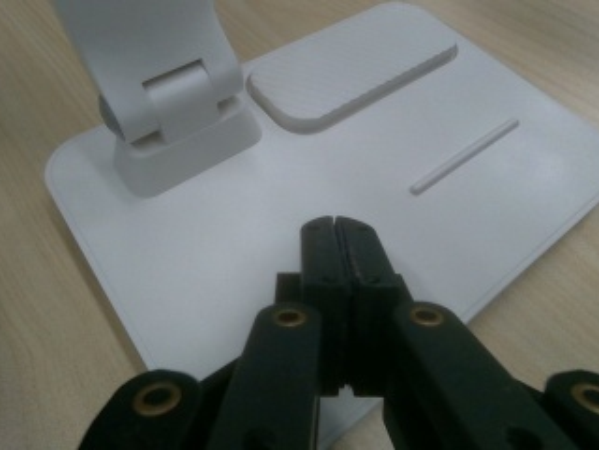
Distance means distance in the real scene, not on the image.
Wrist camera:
- line length the point at (468, 261) to the point at (2, 32): 241 mm
- deeper of the point at (352, 306) and the point at (437, 117): The point at (437, 117)
- the point at (468, 261) rearward offset from the point at (216, 364): 25 mm
- proximity winner the point at (493, 137) vs the point at (15, 115): The point at (493, 137)
